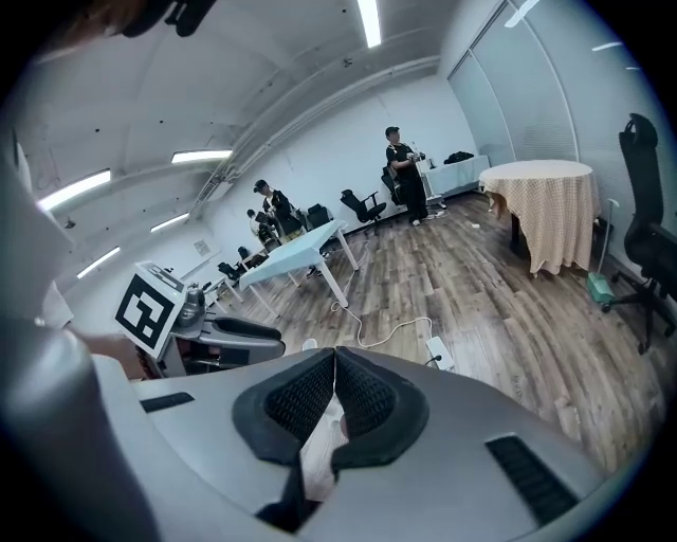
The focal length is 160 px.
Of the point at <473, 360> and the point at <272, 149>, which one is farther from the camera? point at <272, 149>
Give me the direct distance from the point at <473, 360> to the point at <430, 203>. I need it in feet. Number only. 10.1
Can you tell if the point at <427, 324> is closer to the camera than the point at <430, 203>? Yes
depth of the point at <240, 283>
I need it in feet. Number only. 6.2
